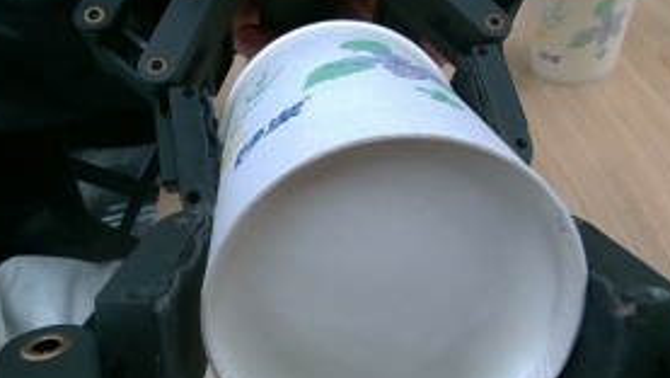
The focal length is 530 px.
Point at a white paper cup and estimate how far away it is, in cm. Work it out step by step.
Location: (397, 272)
Edge pixels: (215, 227), (583, 267)
Apparent size = √((583 - 215)² + (267 - 227)²) = 370 px
True size ≈ 5.1 cm
Depth = focal length × true size / apparent size = 530 × 5.1 / 370 = 7.3 cm
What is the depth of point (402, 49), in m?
0.103
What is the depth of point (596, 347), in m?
0.073
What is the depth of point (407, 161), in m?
0.067
